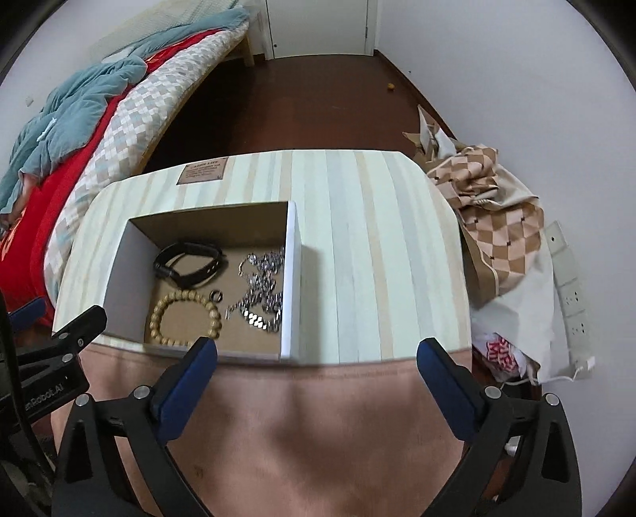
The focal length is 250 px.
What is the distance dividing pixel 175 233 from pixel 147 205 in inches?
5.25

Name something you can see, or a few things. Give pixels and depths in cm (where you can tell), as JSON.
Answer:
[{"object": "checked bag", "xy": [493, 223], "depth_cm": 53.2}, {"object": "black watch band", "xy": [191, 263]}, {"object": "wooden bead bracelet", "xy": [185, 314]}, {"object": "power strip", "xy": [569, 278]}, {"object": "small ring", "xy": [216, 296]}, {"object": "open cardboard box", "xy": [127, 271], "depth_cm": 19.5}]

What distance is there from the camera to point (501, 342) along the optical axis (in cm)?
46.2

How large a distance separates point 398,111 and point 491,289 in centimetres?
110.0

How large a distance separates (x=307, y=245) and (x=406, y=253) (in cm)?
10.5

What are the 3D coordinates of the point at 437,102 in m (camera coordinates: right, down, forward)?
(0.622, -0.869, 0.930)

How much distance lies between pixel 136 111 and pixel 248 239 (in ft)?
1.966

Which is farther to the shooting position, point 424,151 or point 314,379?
point 424,151

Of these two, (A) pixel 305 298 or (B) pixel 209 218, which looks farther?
(A) pixel 305 298

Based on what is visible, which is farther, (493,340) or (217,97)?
(217,97)

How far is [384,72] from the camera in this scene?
1.333 metres

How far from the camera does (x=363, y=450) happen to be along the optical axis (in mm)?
173

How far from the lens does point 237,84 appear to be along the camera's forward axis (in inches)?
51.17

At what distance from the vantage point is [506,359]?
42.5 centimetres

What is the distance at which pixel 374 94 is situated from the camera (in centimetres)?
116.4

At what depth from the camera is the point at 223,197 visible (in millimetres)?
284

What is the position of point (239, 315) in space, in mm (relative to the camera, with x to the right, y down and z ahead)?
(-75, 43, 225)

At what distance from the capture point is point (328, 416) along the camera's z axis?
188 mm
